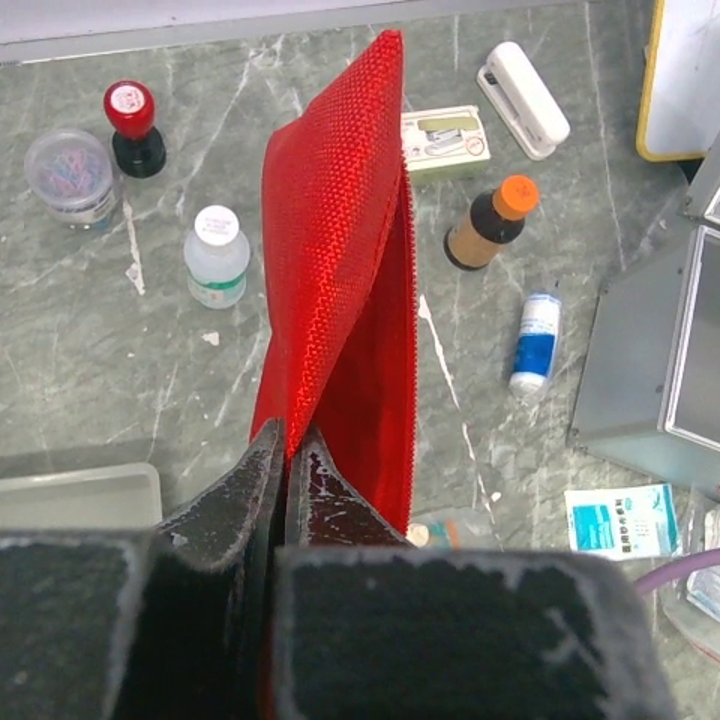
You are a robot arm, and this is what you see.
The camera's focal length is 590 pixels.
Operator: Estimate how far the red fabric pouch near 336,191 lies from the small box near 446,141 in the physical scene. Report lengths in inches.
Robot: 16.7 inches or so.
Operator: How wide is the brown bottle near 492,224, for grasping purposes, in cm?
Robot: I'd say 4.3 centimeters.
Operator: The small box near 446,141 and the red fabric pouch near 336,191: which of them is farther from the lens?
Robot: The small box is the more distant one.
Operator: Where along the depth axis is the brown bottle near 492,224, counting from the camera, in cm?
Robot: About 44.5 centimeters from the camera.
